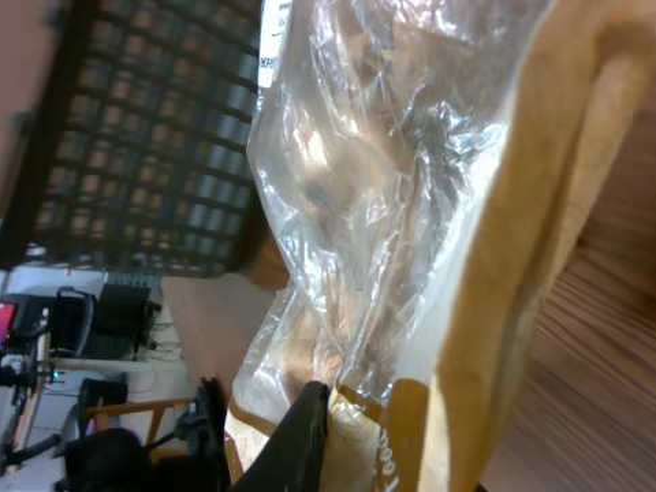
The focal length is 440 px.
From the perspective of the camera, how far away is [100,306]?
3752 mm

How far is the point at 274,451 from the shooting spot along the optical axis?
66mm

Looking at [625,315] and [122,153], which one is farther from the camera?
[122,153]

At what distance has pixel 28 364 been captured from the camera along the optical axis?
2308mm

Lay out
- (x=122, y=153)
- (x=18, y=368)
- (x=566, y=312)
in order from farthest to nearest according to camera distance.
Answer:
(x=18, y=368) > (x=122, y=153) > (x=566, y=312)

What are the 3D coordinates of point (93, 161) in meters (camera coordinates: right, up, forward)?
(-0.229, 0.083, 0.454)

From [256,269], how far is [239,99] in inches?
8.59

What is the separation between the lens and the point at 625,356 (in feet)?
0.71

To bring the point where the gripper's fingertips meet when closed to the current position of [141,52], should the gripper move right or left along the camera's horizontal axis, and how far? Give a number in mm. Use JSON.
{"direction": "left", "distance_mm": 189}

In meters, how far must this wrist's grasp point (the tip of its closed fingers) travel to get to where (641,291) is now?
0.20

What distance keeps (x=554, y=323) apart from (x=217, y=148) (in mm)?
407

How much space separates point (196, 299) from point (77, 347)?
119.76 inches

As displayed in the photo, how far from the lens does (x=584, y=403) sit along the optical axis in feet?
0.75

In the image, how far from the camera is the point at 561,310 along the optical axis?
9.84 inches

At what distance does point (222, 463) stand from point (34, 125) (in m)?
0.38

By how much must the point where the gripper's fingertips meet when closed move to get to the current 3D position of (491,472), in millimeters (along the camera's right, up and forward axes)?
(92, -104, 168)

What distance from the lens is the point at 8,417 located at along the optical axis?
2.23 m

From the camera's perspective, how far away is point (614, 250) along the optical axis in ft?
0.76

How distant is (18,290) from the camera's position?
353.8cm

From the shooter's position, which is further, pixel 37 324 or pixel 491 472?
pixel 37 324

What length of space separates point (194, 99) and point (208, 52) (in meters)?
0.05

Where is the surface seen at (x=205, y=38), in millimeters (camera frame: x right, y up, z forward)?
(-128, 218, 477)

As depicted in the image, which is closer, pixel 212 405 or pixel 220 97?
pixel 220 97

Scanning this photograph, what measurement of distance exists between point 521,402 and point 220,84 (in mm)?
433

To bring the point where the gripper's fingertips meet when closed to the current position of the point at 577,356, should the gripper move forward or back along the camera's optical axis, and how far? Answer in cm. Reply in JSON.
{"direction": "forward", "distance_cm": 14.2}

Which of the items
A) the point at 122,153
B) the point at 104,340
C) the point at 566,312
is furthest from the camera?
the point at 104,340

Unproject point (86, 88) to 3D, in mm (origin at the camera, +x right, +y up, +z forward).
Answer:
(-223, 147, 429)
